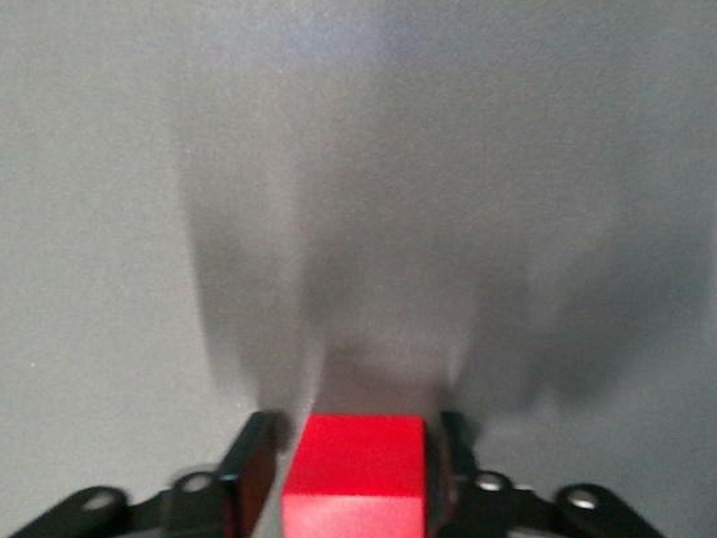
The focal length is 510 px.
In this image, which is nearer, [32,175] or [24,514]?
[32,175]

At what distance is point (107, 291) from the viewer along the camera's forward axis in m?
0.15

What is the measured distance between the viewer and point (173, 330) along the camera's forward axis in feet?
0.49

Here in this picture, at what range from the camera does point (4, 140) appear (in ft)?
0.46

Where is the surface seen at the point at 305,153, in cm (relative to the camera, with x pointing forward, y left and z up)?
(13.3, 1.4, 3.0)

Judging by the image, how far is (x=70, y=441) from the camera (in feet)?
0.53

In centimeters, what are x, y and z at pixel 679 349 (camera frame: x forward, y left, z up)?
(13.6, -8.9, -2.2)

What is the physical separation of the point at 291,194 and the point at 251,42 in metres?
0.04

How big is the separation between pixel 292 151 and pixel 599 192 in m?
0.08

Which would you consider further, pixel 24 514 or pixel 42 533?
pixel 24 514

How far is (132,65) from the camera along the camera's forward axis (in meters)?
0.13

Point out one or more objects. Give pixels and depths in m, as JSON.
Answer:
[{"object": "red cube", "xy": [354, 496], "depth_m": 0.122}]

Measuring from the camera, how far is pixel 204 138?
0.14m

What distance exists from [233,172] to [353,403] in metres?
0.07

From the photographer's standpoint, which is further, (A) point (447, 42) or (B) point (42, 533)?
(A) point (447, 42)

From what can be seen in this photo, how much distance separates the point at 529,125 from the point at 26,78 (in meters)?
0.13

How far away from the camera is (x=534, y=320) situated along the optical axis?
0.454ft

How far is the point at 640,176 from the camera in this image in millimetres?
126
